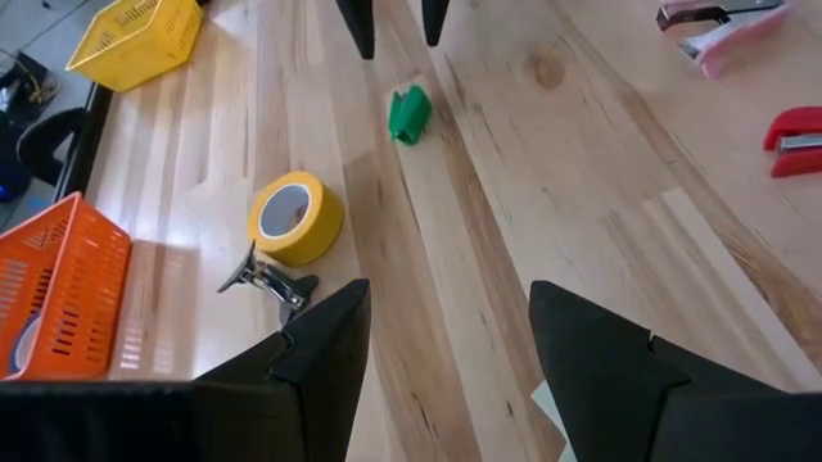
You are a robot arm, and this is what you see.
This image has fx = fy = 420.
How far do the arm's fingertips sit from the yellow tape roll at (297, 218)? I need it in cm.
18.6 cm.
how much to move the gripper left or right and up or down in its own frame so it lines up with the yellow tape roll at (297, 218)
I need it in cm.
8.7 cm left; 2.7 cm down.
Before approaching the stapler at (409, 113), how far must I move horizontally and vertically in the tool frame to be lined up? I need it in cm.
1.4 cm left; 3.7 cm up.
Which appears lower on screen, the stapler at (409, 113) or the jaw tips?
The jaw tips.
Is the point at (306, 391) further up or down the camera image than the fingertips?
Down.
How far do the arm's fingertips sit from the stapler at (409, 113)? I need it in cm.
20.0 cm.
